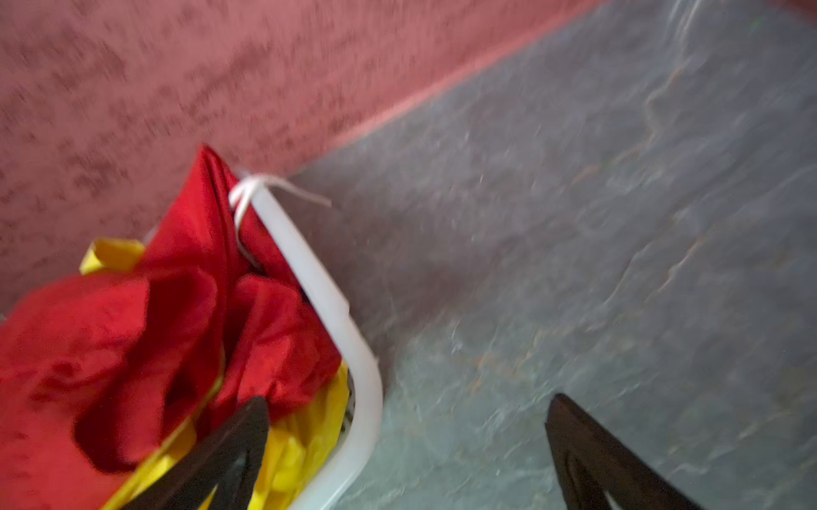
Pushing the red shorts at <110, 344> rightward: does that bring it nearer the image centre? Yes
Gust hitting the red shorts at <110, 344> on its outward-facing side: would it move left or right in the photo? Right
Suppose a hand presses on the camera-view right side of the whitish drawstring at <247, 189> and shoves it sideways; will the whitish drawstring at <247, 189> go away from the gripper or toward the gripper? Away from the gripper
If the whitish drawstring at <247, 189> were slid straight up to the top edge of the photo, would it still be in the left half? Yes
